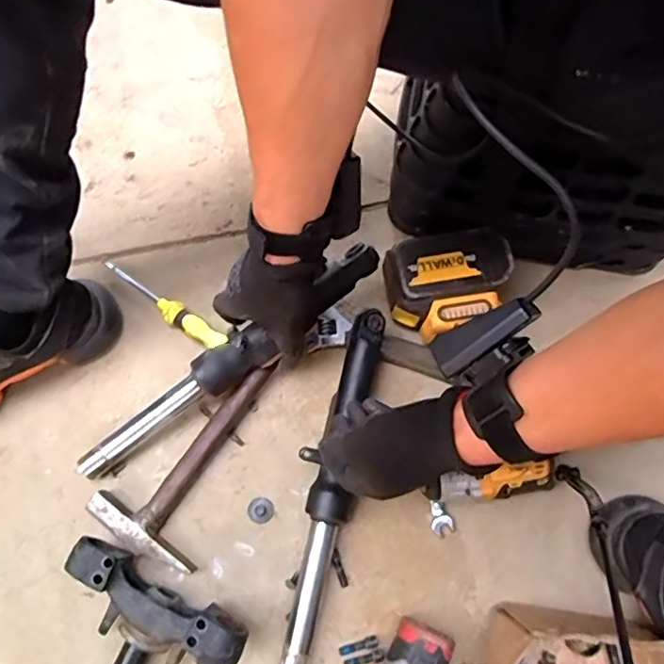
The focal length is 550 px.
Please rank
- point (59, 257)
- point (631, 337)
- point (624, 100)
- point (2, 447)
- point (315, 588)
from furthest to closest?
1. point (2, 447)
2. point (315, 588)
3. point (59, 257)
4. point (624, 100)
5. point (631, 337)

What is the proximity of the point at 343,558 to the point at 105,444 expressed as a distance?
0.853 feet

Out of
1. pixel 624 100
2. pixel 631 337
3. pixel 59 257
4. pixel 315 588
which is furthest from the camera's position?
pixel 315 588

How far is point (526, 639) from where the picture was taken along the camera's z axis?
43.3 centimetres

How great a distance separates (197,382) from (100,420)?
12.5cm

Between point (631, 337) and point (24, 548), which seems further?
point (24, 548)

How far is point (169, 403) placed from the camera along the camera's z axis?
539 millimetres

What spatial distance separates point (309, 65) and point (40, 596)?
53.0 cm

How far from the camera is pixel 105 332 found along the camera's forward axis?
0.577 meters

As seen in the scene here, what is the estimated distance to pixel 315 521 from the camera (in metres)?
0.522

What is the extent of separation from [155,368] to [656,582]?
1.670 feet

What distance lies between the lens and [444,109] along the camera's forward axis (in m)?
0.510

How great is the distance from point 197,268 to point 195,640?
0.381 m

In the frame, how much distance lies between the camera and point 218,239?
64.0 cm

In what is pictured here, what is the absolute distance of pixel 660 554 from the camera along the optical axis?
466 mm

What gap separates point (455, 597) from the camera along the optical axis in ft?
1.728

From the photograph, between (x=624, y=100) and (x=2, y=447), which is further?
(x=2, y=447)

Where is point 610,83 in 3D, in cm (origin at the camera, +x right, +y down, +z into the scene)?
(16.5, -14.7, 34.1)

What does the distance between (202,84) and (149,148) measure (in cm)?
11.1

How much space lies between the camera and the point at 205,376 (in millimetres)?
536

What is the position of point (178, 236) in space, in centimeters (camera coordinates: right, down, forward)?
(-18.0, -11.1, 64.1)

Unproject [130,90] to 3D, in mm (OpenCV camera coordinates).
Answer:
(-260, -309, 709)

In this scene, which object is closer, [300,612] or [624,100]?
[624,100]
